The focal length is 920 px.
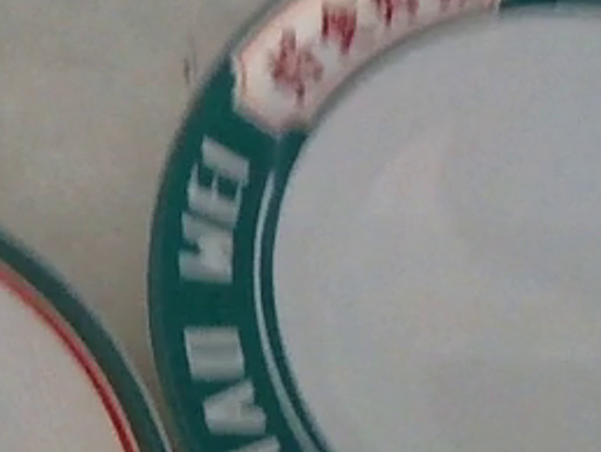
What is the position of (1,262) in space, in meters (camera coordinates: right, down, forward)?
(-0.056, 0.006, 0.175)

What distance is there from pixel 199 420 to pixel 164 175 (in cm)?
4.9

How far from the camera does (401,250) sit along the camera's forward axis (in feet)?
0.62

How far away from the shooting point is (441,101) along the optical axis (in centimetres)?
20.7

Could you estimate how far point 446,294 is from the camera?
0.602 ft

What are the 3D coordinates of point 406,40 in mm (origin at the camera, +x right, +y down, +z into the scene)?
(25, -44, 213)

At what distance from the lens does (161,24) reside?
0.22 m

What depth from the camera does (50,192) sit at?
199mm

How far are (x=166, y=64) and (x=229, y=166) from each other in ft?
0.14

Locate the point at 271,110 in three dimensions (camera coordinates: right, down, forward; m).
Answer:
(-0.006, -0.025, 0.195)

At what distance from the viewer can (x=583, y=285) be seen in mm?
184

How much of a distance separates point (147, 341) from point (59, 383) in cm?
1.9

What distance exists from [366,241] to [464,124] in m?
0.04

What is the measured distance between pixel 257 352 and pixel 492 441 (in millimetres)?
45

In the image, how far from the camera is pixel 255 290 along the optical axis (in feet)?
0.58

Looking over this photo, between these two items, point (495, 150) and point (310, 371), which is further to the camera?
point (495, 150)

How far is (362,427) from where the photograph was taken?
0.562ft

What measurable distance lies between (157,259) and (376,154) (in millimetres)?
55

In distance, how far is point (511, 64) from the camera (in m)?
0.21
